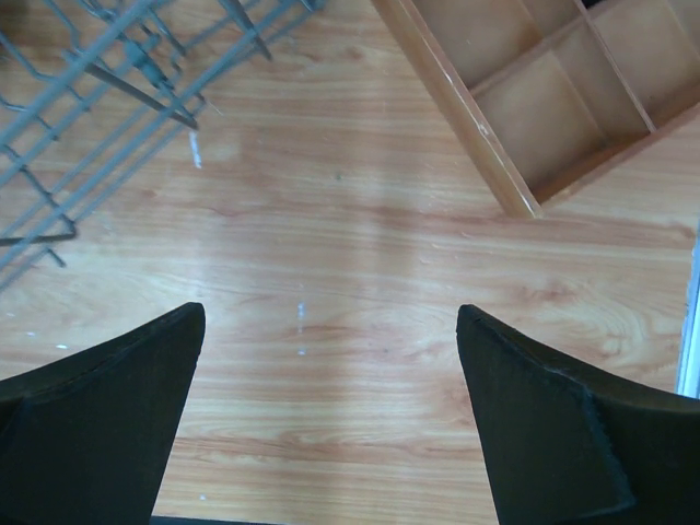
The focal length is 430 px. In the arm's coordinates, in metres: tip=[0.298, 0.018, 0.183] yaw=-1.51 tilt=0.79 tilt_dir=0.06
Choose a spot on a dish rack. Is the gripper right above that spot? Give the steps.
Dish rack: pixel (144, 66)
Going straight down, the gripper lands at: (338, 268)
Error right in the image ≈ -0.121 m
Error up in the image ≈ 0.133 m
Image right, in the arm's axes = (cos(yaw), sin(yaw)) = (cos(-1.51), sin(-1.51)) = (0.061, -0.998)
Image up, in the arm's axes = (-sin(yaw), cos(yaw)) = (0.998, 0.061)
Move = error right · image right + error up · image up = -0.121 · (0.061, -0.998) + 0.133 · (0.998, 0.061) = (0.125, 0.129) m
Target = tip + move = (0.298, 0.018) + (0.125, 0.129) = (0.423, 0.147) m
Length of the move = √(0.125² + 0.129²) = 0.180 m
Lined up (within 0.02 m)? 0.180 ≥ 0.02, so no
